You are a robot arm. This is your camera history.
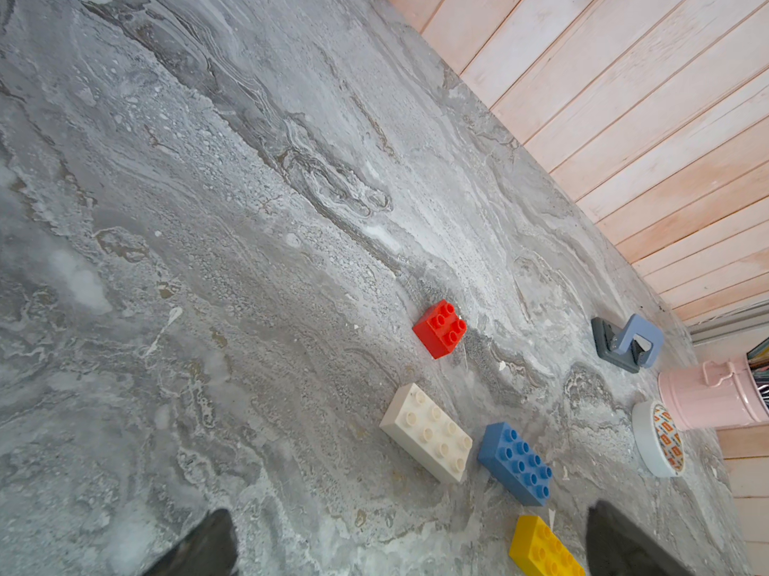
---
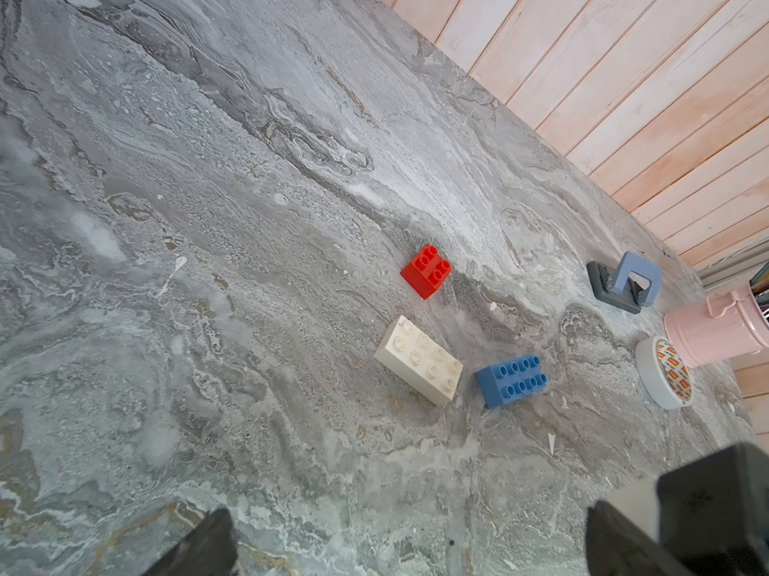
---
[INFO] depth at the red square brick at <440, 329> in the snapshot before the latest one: 282 mm.
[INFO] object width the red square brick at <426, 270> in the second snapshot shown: 37 mm.
